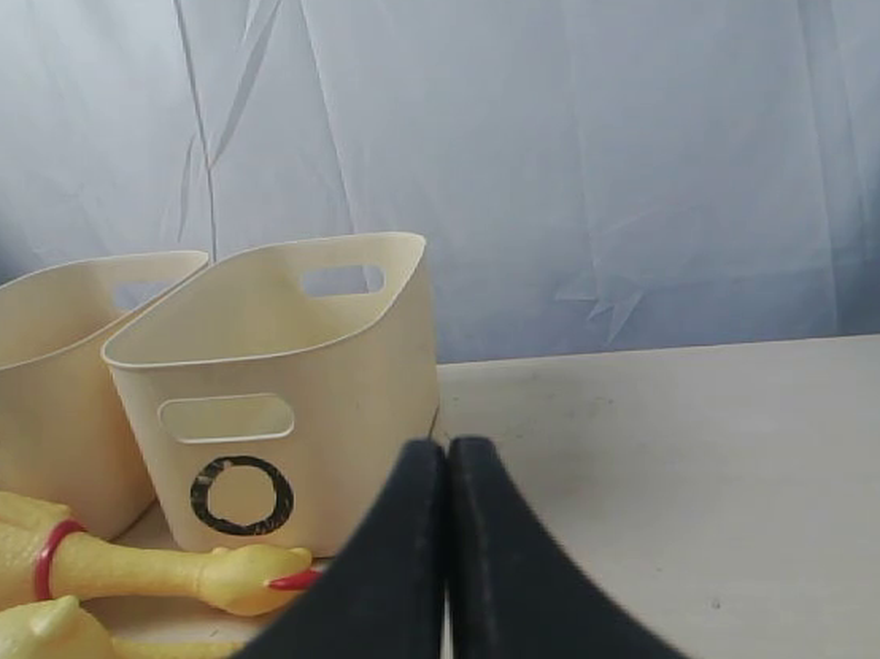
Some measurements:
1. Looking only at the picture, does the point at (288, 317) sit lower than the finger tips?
No.
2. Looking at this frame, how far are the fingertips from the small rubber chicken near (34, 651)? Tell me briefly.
31.8 cm.
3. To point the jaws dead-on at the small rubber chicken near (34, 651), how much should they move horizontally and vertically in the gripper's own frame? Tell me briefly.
Shift 17.9 cm to the left and 20.0 cm down.
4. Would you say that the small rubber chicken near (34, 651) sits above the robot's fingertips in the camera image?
No.
